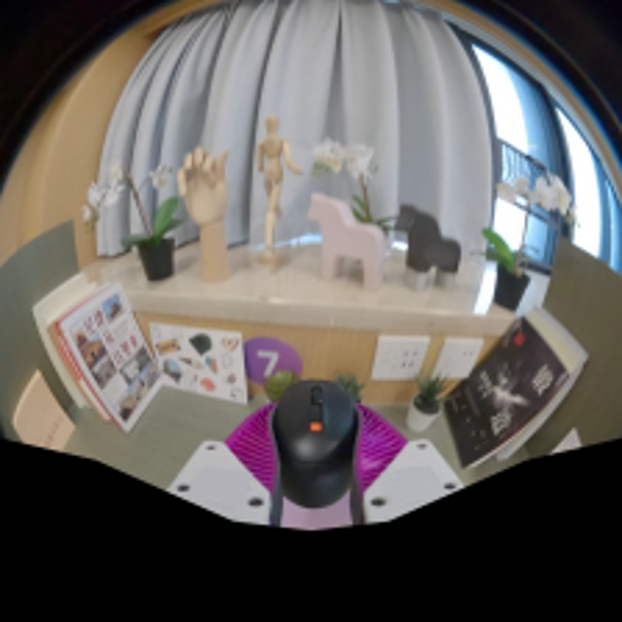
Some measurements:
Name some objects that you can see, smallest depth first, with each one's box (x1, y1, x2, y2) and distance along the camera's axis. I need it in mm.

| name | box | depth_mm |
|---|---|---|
| wooden hand model | [178, 147, 230, 283] | 345 |
| small potted succulent | [333, 375, 364, 403] | 374 |
| small potted succulent | [405, 375, 447, 433] | 374 |
| white wall socket | [433, 339, 483, 378] | 376 |
| black horse figurine | [394, 205, 461, 275] | 380 |
| small potted succulent | [264, 369, 300, 403] | 382 |
| white wall socket | [372, 336, 430, 380] | 383 |
| white potted orchid | [314, 139, 394, 233] | 386 |
| pink horse figurine | [308, 194, 386, 289] | 392 |
| wooden mannequin figure | [258, 117, 303, 264] | 399 |
| white potted orchid | [83, 164, 183, 280] | 406 |
| purple round sign | [244, 336, 303, 386] | 414 |
| sticker sheet | [150, 322, 247, 403] | 423 |

